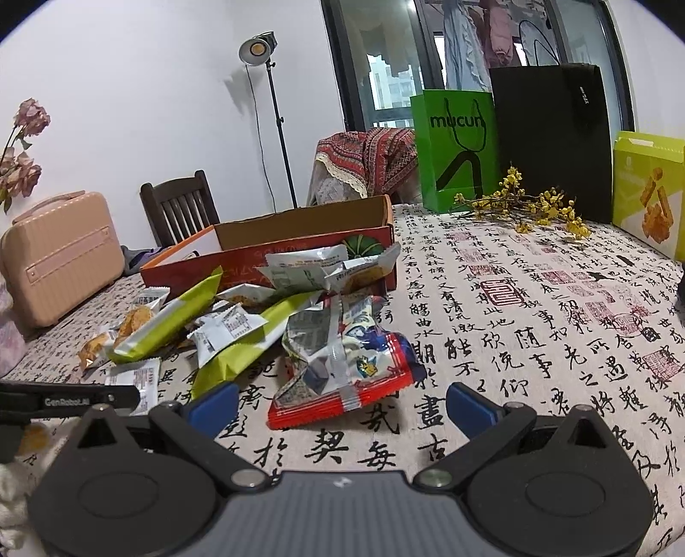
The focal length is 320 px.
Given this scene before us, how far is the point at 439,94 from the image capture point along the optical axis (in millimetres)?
513

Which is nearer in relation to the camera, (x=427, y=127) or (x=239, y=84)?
(x=427, y=127)

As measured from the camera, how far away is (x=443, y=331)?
0.831ft

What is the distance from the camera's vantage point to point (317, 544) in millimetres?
39

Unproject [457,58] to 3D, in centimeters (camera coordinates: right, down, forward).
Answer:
(91.3, -202.4, 184.6)

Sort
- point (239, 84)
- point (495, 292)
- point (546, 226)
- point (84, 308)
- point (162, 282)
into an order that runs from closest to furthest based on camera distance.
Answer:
point (495, 292), point (162, 282), point (546, 226), point (84, 308), point (239, 84)

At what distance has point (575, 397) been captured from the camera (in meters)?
0.158

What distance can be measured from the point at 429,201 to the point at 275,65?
161.1cm

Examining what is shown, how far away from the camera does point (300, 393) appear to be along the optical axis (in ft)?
0.601

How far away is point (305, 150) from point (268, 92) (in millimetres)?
451

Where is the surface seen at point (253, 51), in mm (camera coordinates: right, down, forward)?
(-501, -1437, 1289)

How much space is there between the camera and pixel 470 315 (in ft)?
0.876

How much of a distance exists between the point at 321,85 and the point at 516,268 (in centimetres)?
191.3

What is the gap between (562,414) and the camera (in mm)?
151

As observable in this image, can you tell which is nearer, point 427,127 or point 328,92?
point 427,127

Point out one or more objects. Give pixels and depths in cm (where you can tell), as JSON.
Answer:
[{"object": "lamp stand", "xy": [280, 136], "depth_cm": 164.4}, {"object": "crumpled red packet", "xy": [342, 368], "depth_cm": 18.0}, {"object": "green bag", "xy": [456, 150], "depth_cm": 56.7}, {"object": "box", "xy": [300, 227], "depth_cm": 53.4}, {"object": "yellow-green carton", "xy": [646, 192]}, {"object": "black bag", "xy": [552, 137], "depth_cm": 45.6}]

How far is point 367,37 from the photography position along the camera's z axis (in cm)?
158.6

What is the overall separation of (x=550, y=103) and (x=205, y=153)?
142.3cm
